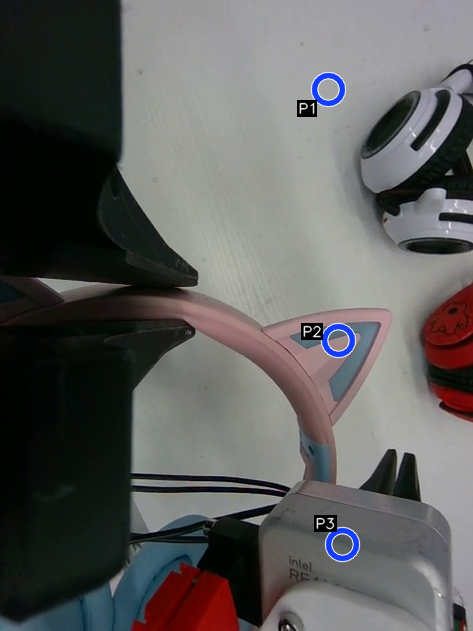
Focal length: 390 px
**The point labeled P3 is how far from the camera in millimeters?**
~79 millimetres.

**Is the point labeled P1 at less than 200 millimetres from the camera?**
No.

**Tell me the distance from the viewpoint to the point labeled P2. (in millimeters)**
~146 millimetres.

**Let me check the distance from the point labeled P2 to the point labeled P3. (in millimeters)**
~79 millimetres.

